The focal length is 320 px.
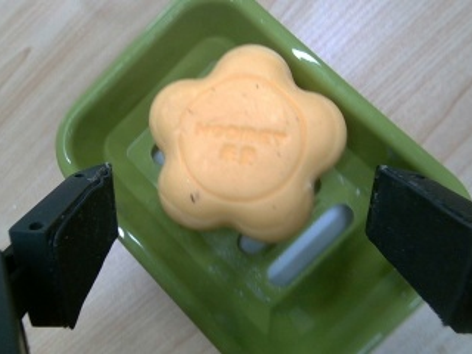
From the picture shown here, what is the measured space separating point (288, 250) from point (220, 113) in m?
0.064

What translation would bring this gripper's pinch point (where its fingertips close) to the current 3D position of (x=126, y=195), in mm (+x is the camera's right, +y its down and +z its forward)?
(-43, 5, 9)

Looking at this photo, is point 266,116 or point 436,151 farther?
point 436,151

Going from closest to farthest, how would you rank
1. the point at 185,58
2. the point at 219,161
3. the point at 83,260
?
the point at 83,260 < the point at 219,161 < the point at 185,58

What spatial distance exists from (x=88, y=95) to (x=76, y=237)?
62mm

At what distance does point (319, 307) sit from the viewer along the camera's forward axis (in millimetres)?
122

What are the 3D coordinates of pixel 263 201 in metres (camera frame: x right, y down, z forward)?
(0.008, 0.007, 0.096)

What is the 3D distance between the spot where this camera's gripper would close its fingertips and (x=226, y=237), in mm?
29

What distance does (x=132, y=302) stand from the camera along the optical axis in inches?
5.53

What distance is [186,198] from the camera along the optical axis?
97 mm

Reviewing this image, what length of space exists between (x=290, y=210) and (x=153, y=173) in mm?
62

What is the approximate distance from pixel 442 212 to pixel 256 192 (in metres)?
0.045

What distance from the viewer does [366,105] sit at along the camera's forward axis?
10.6 centimetres

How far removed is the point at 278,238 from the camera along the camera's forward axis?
0.100 m

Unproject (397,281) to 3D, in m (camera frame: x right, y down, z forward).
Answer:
(0.051, 0.033, 0.106)

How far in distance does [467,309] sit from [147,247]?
0.086 meters

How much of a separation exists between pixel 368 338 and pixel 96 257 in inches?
3.36

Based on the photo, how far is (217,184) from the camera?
9.6cm

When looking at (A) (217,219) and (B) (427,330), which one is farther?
(B) (427,330)

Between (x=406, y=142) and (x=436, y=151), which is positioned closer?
(x=406, y=142)

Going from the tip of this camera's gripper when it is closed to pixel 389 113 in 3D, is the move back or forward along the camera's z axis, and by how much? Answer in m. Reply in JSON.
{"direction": "forward", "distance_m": 0.029}

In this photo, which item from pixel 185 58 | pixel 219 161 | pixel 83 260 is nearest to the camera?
pixel 83 260

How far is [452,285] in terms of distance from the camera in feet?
0.228

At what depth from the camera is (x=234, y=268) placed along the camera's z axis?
0.129 m

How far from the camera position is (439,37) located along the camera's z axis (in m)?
0.143

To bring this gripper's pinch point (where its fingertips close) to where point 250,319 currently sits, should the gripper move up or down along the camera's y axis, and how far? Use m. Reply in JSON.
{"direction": "down", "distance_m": 0.051}

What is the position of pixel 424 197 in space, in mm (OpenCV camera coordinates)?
(43, 5, 77)
